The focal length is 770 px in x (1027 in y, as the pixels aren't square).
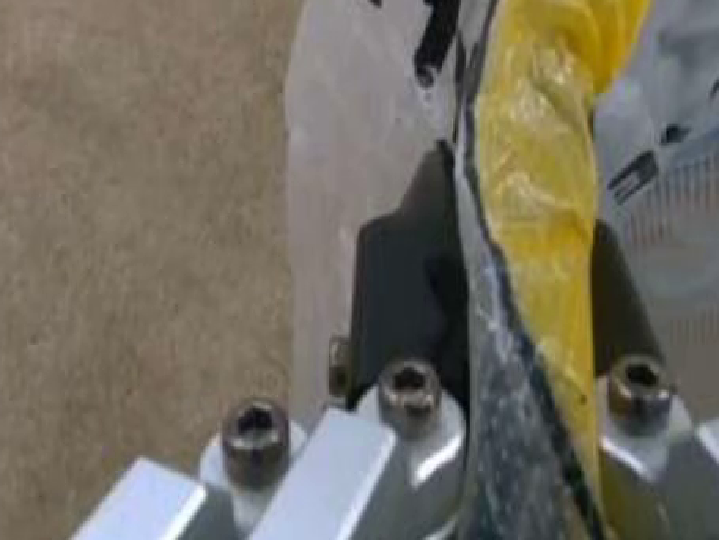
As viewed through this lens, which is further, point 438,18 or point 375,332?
point 438,18

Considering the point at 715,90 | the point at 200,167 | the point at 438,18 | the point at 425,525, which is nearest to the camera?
the point at 425,525

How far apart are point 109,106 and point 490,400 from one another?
38.3 cm

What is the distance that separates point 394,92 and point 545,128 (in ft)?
0.16

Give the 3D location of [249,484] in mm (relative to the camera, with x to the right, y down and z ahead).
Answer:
(-13, 19, 95)

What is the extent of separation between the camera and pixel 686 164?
0.17 metres

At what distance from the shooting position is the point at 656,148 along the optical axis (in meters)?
0.16

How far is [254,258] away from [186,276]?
0.04m

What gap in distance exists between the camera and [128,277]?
407mm

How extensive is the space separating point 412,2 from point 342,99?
0.090 ft

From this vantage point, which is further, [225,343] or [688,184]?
[225,343]

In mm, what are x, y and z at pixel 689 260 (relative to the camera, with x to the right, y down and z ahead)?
(85, -2, 189)

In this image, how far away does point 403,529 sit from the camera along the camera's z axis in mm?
93

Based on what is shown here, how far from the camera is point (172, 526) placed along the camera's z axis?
0.08m

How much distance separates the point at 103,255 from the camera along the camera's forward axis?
1.339 ft

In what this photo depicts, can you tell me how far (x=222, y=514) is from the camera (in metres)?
0.09

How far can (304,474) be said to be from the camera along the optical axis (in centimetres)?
8.5

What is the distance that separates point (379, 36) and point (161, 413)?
0.28 metres

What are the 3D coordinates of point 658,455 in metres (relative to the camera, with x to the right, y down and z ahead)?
(0.037, 0.017, 0.094)

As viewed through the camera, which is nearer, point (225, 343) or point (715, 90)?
point (715, 90)

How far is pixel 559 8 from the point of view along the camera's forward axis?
0.10 m

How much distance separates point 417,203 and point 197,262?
1.021ft

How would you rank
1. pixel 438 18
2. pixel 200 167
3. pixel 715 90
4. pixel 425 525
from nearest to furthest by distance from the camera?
1. pixel 425 525
2. pixel 438 18
3. pixel 715 90
4. pixel 200 167
